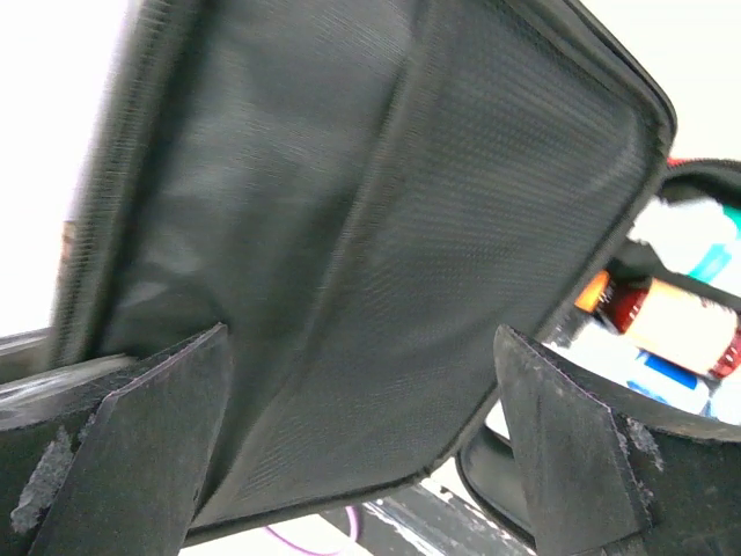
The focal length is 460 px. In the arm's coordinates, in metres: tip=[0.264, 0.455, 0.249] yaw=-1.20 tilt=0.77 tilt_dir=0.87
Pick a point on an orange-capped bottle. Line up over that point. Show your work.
Orange-capped bottle: at (673, 323)
Going straight down, the gripper lands at: (395, 310)
Offset right in the image ≈ 0.115 m
Offset up in the image ≈ -0.037 m
Image right, in the arm's axes = (cos(yaw), sin(yaw)) = (cos(-1.20), sin(-1.20)) = (0.362, -0.932)
Image up, in the arm's axes = (-sin(yaw), cos(yaw)) = (0.932, 0.362)
Move = offset right × image right + offset up × image up = 0.115 × (0.362, -0.932) + (-0.037) × (0.932, 0.362) = (0.007, -0.121) m
Target = tip + move = (0.264, 0.455) + (0.007, -0.121) = (0.271, 0.334) m
Length of the move = √(0.007² + (-0.121)²) = 0.121 m
Lined up to begin with (within 0.02 m)? 0.121 ≥ 0.02, so no
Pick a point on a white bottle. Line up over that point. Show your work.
White bottle: at (692, 234)
Going straight down, the gripper lands at: (395, 310)
Offset right in the image ≈ 0.119 m
Offset up in the image ≈ 0.018 m
Image right, in the arm's axes = (cos(yaw), sin(yaw)) = (cos(-1.20), sin(-1.20)) = (0.362, -0.932)
Image up, in the arm's axes = (-sin(yaw), cos(yaw)) = (0.932, 0.362)
Move = offset right × image right + offset up × image up = 0.119 × (0.362, -0.932) + 0.018 × (0.932, 0.362) = (0.060, -0.104) m
Target = tip + move = (0.264, 0.455) + (0.060, -0.104) = (0.324, 0.351) m
Length of the move = √(0.060² + (-0.104)²) = 0.120 m
Lined up to begin with (within 0.02 m)? 0.120 ≥ 0.02, so no
